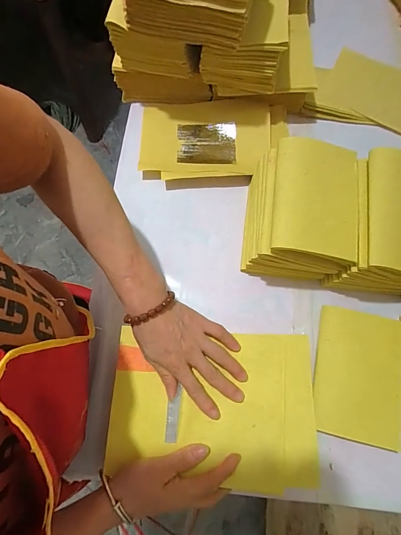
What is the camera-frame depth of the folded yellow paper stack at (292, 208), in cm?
43.3
